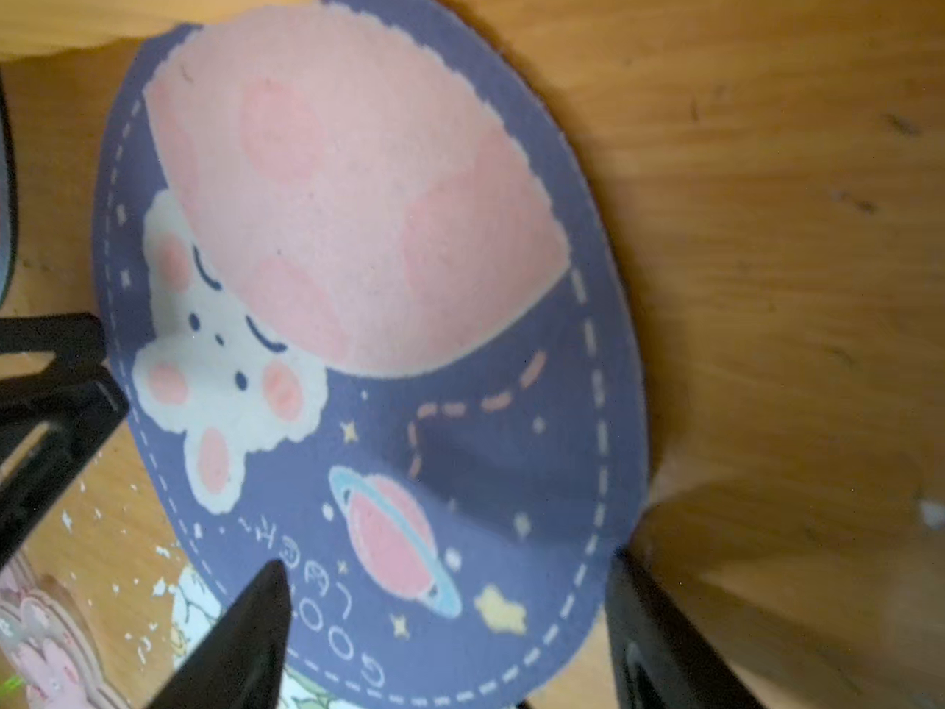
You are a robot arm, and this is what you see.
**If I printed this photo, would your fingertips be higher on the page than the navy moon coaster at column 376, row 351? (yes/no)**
no

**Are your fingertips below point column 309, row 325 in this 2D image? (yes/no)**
yes

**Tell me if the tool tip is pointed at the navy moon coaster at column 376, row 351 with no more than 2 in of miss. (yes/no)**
yes

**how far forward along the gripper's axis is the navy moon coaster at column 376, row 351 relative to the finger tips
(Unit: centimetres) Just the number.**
3.3

